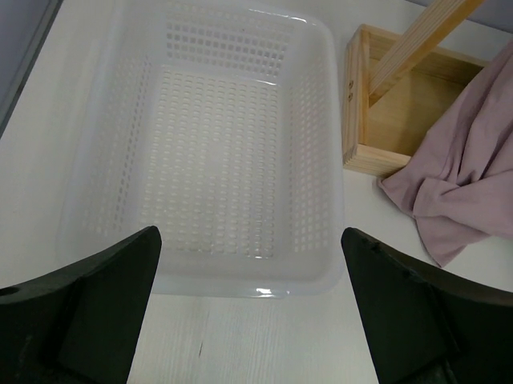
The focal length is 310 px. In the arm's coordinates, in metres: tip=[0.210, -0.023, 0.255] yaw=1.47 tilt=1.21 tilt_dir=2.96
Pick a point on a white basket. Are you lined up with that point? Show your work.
White basket: pixel (211, 143)
Where the gripper would land if lowered vertically: (218, 269)
Offset right in the image ≈ -0.013 m
Offset up in the image ≈ 0.174 m
Image right, in the arm's axes = (cos(yaw), sin(yaw)) = (cos(1.47), sin(1.47)) = (0.101, 0.995)
Image up, in the arm's axes = (-sin(yaw), cos(yaw)) = (-0.995, 0.101)
Move = offset right * image right + offset up * image up = -0.013 * (0.101, 0.995) + 0.174 * (-0.995, 0.101) = (-0.174, 0.005) m
New position = tip + move = (0.210, -0.023) + (-0.174, 0.005) = (0.036, -0.018) m
Distance to move = sqrt((-0.174)^2 + 0.005^2) = 0.174 m
Lined up (within 0.02 m)? 0.174 >= 0.02, so no
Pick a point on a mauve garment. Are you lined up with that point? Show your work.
Mauve garment: pixel (454, 186)
Where the gripper would land if lowered vertically: (218, 269)
Offset right in the image ≈ 0.316 m
Offset up in the image ≈ 0.121 m
Image right, in the arm's axes = (cos(yaw), sin(yaw)) = (cos(1.47), sin(1.47)) = (0.101, 0.995)
Image up, in the arm's axes = (-sin(yaw), cos(yaw)) = (-0.995, 0.101)
Move = offset right * image right + offset up * image up = 0.316 * (0.101, 0.995) + 0.121 * (-0.995, 0.101) = (-0.088, 0.327) m
New position = tip + move = (0.210, -0.023) + (-0.088, 0.327) = (0.122, 0.304) m
Distance to move = sqrt((-0.088)^2 + 0.327^2) = 0.339 m
Lined up (within 0.02 m)? 0.339 >= 0.02, so no
